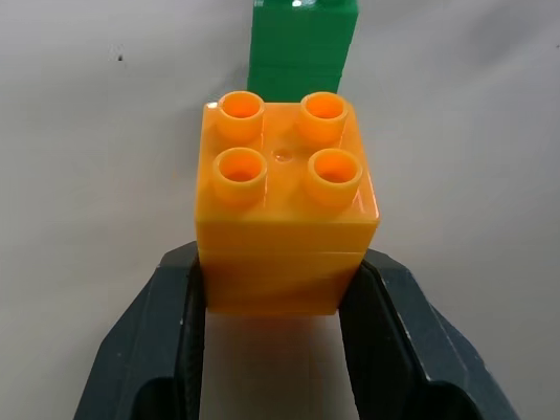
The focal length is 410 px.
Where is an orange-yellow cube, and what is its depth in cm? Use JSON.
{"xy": [286, 208], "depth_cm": 7.4}
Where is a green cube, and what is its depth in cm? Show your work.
Position in the image: (305, 30)
Opposite edges: (252, 34), (351, 42)
Span in pixels = √((351 − 252)² + (42 − 34)²) = 99 px
Actual span ≈ 3.0 cm
Depth = focal length × actual span ÷ span in pixels = 410 × 3.0 ÷ 99 = 12.4 cm
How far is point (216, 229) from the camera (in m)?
0.074
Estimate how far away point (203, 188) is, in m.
0.077
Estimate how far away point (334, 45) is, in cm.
12.4
